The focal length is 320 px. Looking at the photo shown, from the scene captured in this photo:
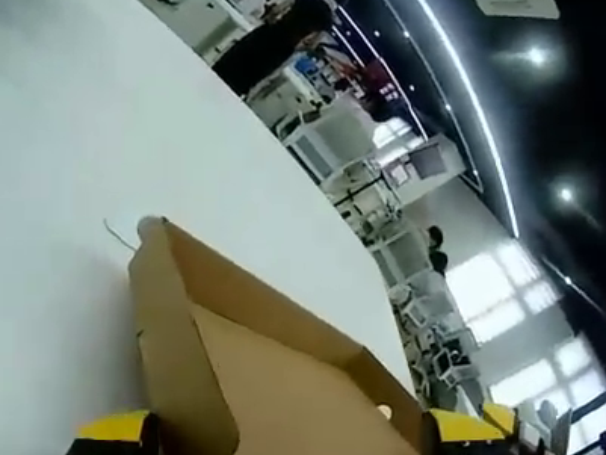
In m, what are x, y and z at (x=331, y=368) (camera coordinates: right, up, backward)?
(0.033, -0.151, -0.320)

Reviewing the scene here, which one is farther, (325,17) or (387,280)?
(387,280)

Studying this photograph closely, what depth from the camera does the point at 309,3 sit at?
197.8 cm

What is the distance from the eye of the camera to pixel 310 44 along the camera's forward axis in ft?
7.50

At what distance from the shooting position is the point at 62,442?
0.10 meters

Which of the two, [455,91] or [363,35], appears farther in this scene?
[363,35]

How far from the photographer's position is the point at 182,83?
487 millimetres

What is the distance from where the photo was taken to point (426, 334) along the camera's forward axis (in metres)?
4.30

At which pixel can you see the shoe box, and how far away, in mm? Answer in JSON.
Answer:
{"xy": [281, 437], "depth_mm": 142}

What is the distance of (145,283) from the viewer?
14.5 cm

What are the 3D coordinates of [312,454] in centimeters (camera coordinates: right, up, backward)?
(0.7, -12.4, -14.4)

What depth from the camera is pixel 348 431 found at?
203 millimetres

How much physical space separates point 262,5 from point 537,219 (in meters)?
5.21

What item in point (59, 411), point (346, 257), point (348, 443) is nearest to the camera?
point (59, 411)

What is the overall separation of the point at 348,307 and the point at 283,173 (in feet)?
1.03

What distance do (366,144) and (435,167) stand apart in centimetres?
149.2

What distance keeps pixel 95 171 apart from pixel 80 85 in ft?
0.42

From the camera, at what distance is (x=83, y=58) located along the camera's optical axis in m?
0.28
